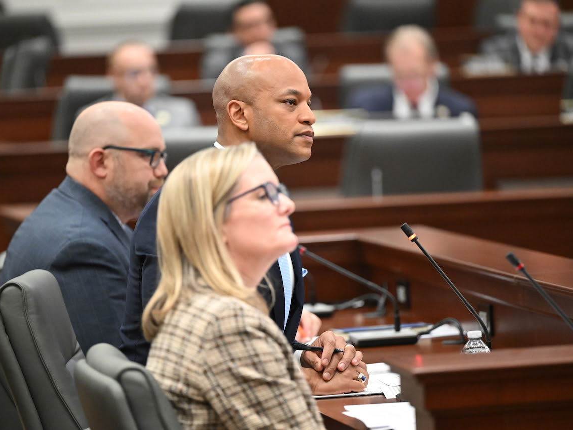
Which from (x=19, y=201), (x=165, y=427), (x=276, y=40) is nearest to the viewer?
(x=165, y=427)

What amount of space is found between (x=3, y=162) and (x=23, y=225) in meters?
4.28

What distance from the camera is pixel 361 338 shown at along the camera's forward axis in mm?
5226

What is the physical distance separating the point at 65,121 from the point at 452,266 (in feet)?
22.4

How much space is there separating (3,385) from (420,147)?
4625mm

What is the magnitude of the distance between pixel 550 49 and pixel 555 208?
22.3 ft

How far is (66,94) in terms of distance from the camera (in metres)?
11.9

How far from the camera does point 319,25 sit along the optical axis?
1848 cm

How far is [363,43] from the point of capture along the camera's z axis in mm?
15047

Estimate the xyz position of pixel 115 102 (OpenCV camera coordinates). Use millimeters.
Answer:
(-525, -346, 5821)

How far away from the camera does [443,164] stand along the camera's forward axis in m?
9.00

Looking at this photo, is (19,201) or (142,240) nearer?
(142,240)

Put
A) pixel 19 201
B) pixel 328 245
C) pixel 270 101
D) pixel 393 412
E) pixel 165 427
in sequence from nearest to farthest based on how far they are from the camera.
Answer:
1. pixel 165 427
2. pixel 393 412
3. pixel 270 101
4. pixel 328 245
5. pixel 19 201

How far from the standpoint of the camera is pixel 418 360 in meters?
3.22

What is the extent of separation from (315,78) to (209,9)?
297 cm

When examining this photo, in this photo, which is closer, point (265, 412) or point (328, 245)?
point (265, 412)

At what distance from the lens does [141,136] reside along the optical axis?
18.7 feet

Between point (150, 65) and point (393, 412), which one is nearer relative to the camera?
point (393, 412)

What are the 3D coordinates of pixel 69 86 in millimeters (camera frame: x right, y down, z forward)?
(-1382, -816, 12063)

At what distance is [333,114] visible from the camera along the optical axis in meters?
11.7

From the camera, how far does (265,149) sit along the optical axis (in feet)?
15.5

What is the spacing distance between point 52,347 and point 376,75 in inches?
347

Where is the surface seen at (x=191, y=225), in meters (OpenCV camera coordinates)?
(-0.16, 0.02, 3.12)
